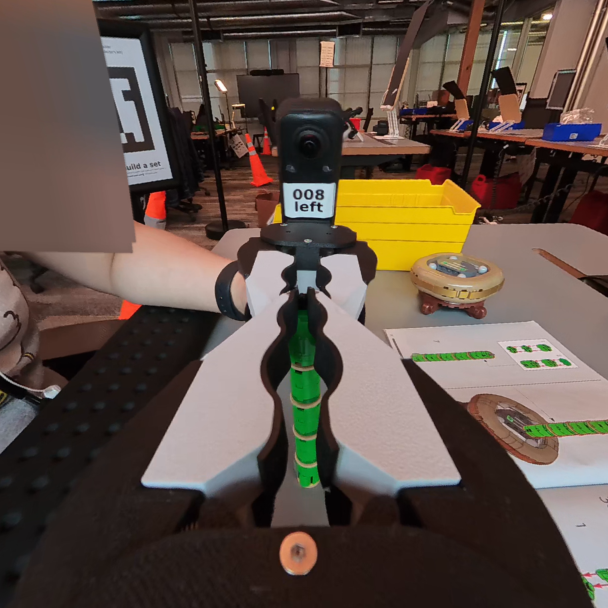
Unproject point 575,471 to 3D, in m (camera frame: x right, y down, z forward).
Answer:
(0.176, 0.110, 0.200)

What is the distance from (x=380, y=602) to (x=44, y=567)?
0.175 feet

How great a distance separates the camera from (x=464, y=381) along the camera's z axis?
0.948 feet

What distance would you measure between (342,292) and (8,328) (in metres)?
0.304

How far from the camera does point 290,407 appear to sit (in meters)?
0.266

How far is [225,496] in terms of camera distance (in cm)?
6.3

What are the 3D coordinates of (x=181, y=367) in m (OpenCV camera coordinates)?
(-0.115, 0.062, 0.297)

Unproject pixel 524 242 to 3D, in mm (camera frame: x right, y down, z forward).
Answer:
(409, -107, 610)

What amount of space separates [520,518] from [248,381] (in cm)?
6.6

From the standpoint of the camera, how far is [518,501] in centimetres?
5.8

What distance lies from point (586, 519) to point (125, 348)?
1.232 feet

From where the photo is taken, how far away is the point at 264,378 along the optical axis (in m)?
0.089

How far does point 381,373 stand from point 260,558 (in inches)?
2.18

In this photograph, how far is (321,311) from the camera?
0.123 meters

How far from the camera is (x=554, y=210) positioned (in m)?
2.746

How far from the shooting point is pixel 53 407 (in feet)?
0.810

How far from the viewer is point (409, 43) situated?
1.802 meters

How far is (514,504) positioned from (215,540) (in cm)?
5.4
